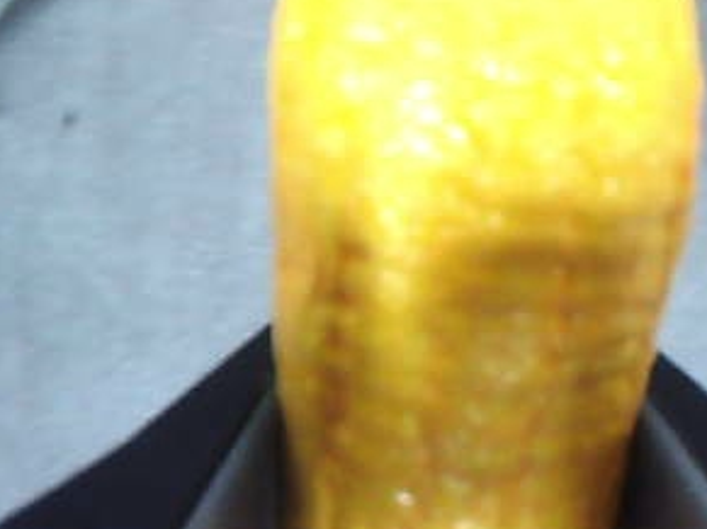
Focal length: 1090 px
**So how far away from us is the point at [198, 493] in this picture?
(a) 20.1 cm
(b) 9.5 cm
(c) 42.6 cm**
b

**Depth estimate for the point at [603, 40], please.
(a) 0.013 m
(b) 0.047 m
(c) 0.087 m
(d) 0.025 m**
c

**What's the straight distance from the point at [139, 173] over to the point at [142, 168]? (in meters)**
0.002 m

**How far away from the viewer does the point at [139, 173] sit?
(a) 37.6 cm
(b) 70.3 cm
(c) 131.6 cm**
a

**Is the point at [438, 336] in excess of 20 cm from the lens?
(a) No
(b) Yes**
a

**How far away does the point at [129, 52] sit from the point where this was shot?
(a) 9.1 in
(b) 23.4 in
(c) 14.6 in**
c

